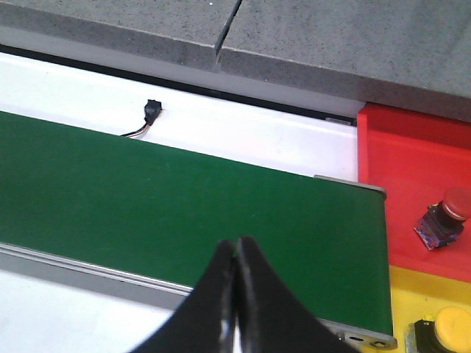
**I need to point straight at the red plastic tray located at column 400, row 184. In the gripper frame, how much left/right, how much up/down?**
right 22 cm, down 12 cm

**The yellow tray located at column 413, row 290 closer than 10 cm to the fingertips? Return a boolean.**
false

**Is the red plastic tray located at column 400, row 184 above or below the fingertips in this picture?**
above

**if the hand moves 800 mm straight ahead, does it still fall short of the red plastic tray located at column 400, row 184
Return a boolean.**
false

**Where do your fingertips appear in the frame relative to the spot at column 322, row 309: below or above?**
above

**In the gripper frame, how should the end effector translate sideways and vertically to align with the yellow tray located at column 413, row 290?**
right 19 cm, down 19 cm

